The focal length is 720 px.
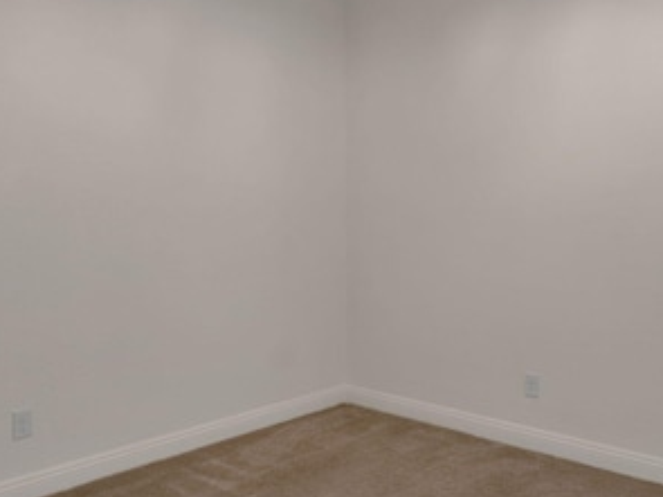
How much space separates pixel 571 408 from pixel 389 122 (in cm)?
198

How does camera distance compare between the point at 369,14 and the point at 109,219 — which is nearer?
the point at 109,219

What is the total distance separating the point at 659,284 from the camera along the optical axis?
3.32m

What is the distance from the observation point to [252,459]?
12.4 ft

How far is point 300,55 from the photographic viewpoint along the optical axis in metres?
4.40

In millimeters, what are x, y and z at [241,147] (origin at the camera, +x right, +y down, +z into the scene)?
(-504, -585, 4116)

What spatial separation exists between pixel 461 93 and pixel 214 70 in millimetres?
1402

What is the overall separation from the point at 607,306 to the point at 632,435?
617 mm

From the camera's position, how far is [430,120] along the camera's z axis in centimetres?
423

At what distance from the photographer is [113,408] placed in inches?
143

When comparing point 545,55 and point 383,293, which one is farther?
point 383,293

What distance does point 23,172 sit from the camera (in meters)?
3.27

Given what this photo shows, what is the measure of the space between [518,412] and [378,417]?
90 cm

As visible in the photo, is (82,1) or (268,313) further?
(268,313)

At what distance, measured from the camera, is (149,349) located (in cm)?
376

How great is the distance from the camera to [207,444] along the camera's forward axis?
400 centimetres

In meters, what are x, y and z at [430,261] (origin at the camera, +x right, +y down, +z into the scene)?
(0.60, 0.07, 4.29)

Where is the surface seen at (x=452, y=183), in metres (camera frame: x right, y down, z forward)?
(0.71, -0.39, 4.15)

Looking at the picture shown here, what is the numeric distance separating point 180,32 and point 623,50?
89.3 inches

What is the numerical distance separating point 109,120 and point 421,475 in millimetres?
2277

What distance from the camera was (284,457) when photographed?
12.4 feet
